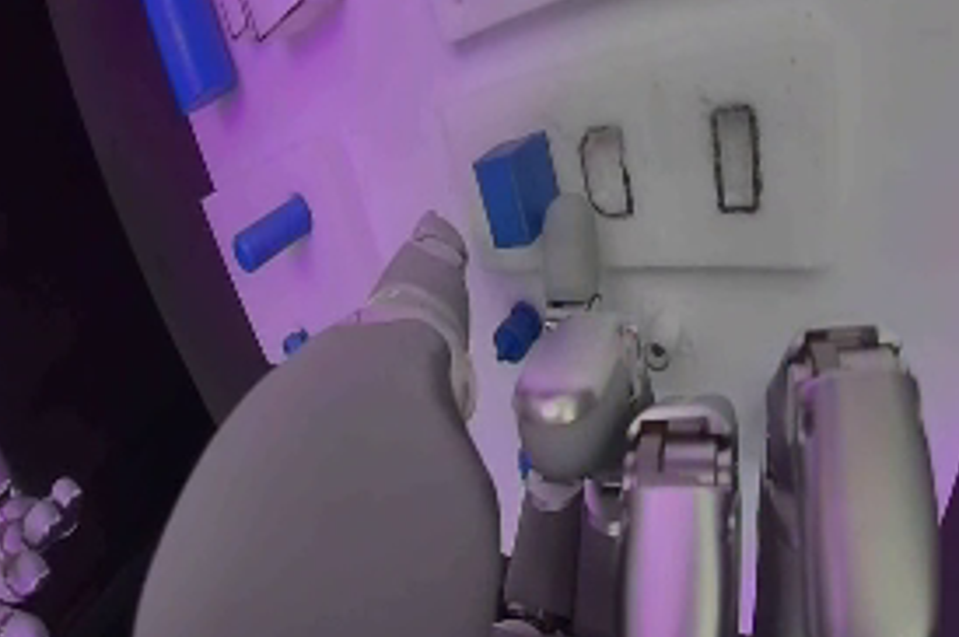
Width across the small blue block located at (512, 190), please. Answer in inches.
0.9 inches

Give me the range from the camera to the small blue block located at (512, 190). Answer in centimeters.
12.8 centimeters

